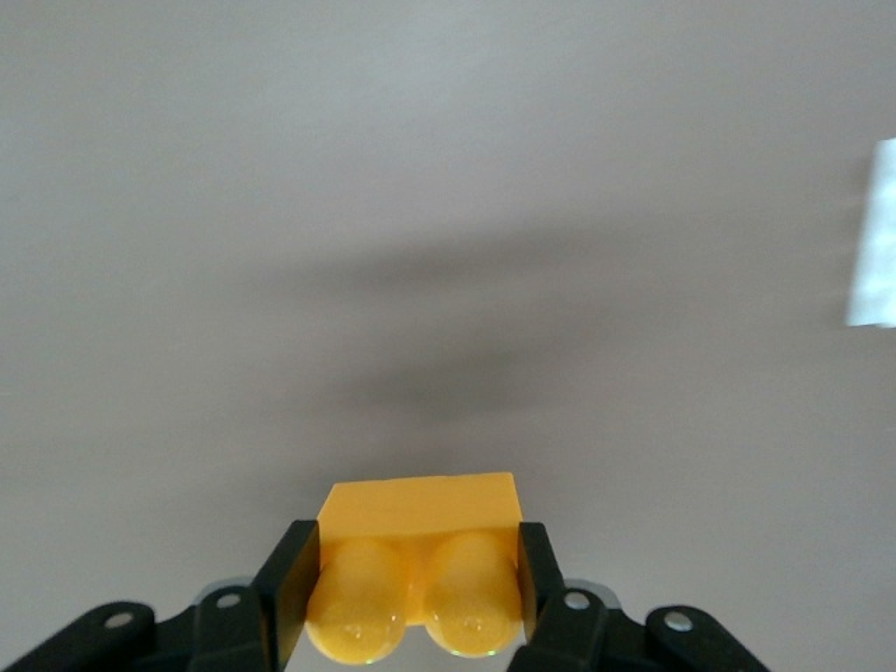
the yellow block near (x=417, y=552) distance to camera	14.8 cm
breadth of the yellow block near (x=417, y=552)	5.2 cm
